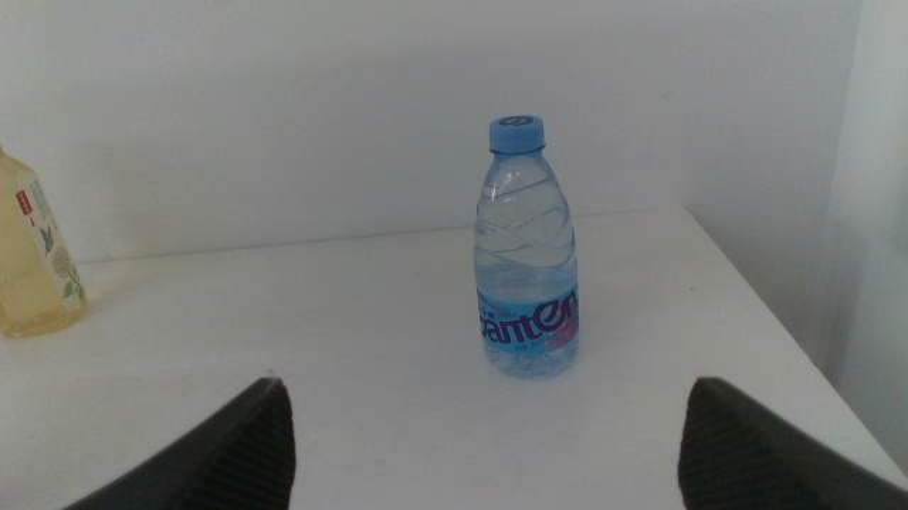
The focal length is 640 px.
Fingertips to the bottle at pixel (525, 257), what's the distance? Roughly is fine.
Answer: About 26 cm.
